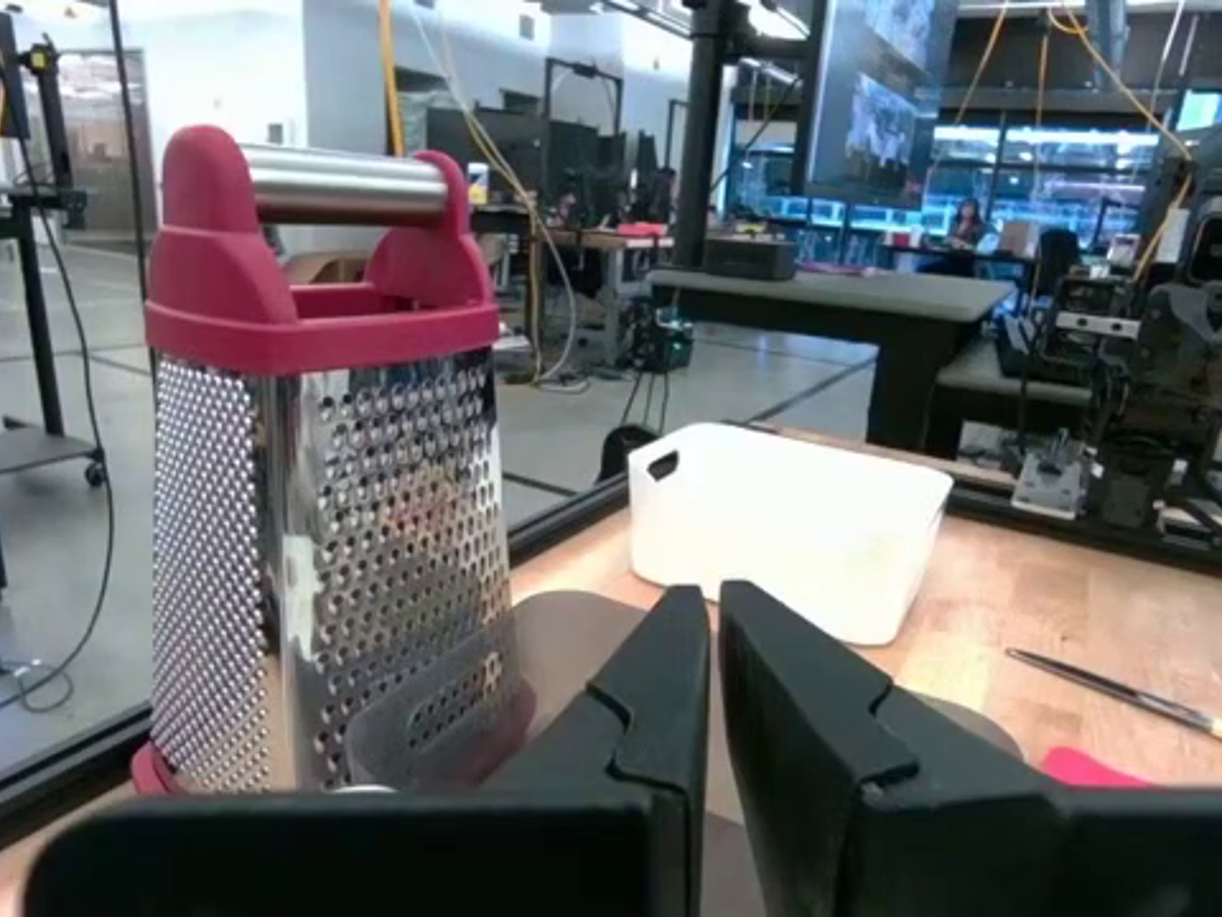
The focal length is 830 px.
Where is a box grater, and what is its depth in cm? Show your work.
Pixel: (329, 543)
Edges: (157, 460), (498, 457)
Size in pixels = √((498 − 157)² + (460 − 457)²) = 341 px
True size ≈ 12.0 cm
Distance = focal length × true size ÷ size in pixels = 830 × 12.0 ÷ 341 = 29.2 cm
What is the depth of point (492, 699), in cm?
35.1
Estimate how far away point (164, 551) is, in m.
0.286
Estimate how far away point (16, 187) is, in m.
2.371
